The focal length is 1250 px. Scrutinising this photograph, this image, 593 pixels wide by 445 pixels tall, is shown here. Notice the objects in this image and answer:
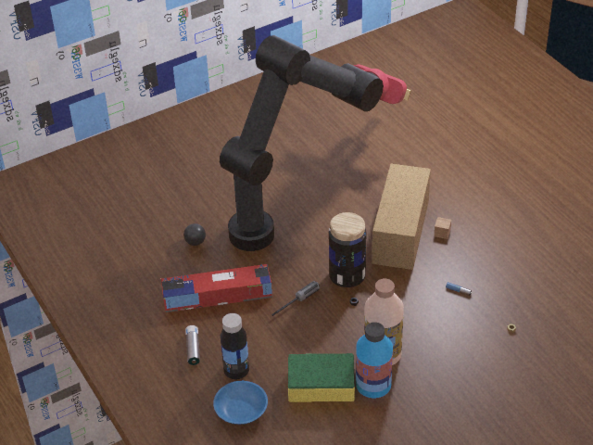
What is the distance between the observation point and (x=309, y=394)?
1.97 meters

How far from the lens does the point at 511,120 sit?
248.7cm

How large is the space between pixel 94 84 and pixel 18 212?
0.955 feet

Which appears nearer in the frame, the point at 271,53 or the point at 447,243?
the point at 271,53

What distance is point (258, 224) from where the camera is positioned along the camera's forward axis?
87.40 inches

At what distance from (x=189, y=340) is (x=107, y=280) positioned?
0.22 metres

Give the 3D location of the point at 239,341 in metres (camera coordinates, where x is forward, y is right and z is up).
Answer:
(1.969, -0.090, -0.187)

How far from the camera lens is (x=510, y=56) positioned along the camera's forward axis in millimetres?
2642

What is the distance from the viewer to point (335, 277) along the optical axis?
215.4 cm

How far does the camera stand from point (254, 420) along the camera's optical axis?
1942mm

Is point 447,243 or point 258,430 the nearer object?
point 258,430

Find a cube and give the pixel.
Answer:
(442,228)

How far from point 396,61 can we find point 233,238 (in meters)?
0.64

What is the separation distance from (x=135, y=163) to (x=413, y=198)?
1.854ft

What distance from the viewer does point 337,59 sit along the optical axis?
2.65m

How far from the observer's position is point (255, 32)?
254.9 cm

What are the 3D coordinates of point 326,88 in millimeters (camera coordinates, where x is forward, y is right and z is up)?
(2127, 51, 228)

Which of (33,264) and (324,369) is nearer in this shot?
(324,369)
